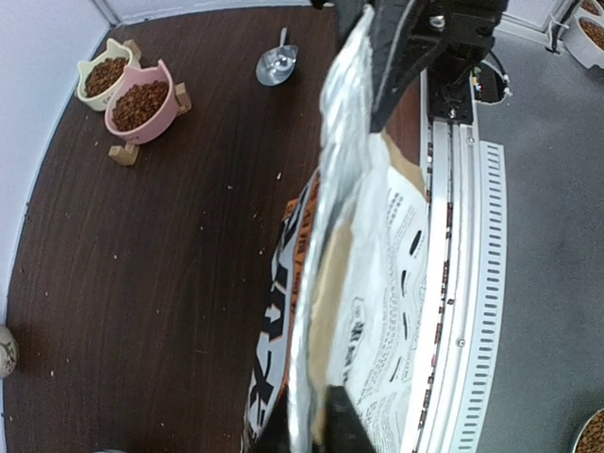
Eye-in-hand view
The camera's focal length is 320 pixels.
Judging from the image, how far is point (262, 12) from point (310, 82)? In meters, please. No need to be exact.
The distance is about 0.22 m.

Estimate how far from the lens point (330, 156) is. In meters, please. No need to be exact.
Around 0.08 m.

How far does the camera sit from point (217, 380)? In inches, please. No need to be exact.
Somewhere near 14 in.

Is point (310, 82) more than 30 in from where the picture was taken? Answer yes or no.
No.

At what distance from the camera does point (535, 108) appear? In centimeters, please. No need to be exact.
Around 40 cm.

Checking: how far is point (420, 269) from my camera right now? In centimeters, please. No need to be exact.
Maybe 22 cm.

